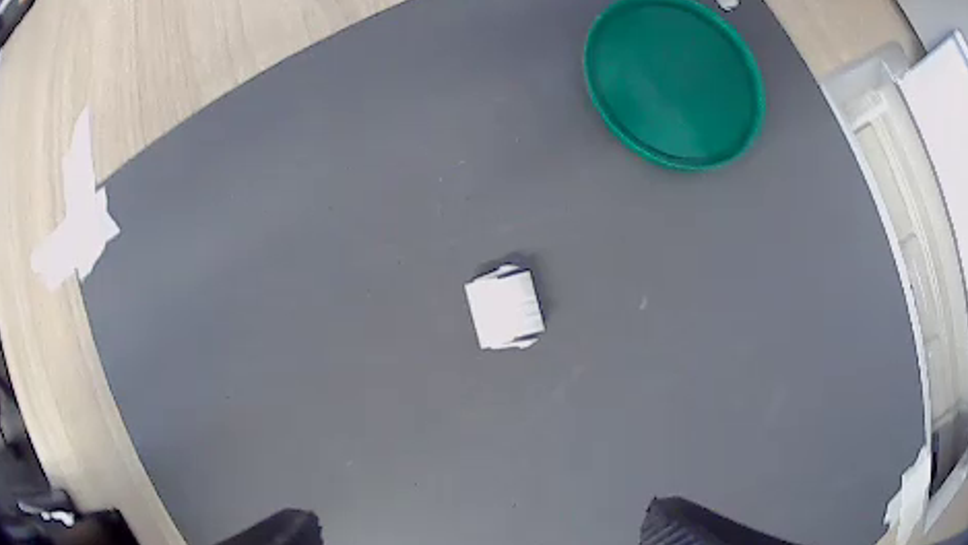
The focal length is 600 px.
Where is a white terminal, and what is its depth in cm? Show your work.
Pixel: (504, 306)
Edge pixels: (494, 268), (516, 348)
Span in the image = √((516 − 494)² + (348 − 268)²) = 83 px
True span ≈ 3.1 cm
Depth = focal length × true span / span in the image = 600 × 3.1 / 83 = 22.4 cm
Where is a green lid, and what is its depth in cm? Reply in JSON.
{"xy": [673, 81], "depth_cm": 24.2}
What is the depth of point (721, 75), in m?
0.24
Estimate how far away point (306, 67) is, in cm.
24.1
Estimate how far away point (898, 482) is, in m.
0.21
